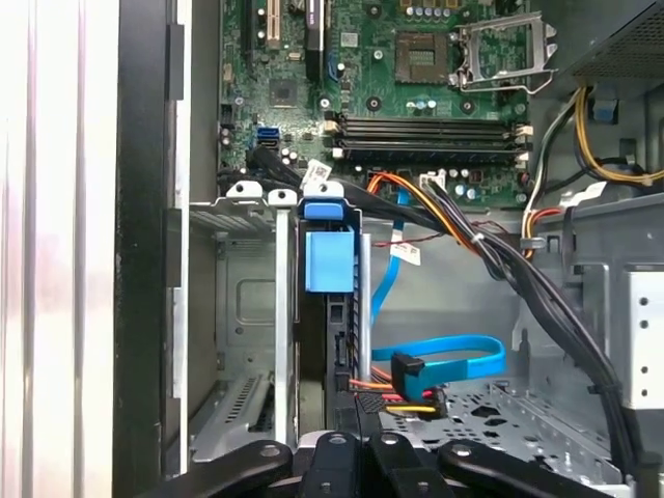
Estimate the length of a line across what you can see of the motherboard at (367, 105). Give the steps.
Actual size ≈ 24.1 cm
Edge pixels: (220, 105), (527, 105)
Size in pixels = 527 − 220 = 307 px
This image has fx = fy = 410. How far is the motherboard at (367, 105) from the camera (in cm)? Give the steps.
Depth = focal length × actual size ÷ size in pixels = 410 × 24.1 ÷ 307 = 32.2 cm
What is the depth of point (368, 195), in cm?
25.2
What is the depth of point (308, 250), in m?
0.176
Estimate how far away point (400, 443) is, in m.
0.117
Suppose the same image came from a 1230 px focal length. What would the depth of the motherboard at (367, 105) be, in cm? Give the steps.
Depth = focal length × actual size ÷ size in pixels = 1230 × 24.1 ÷ 307 = 96.6 cm
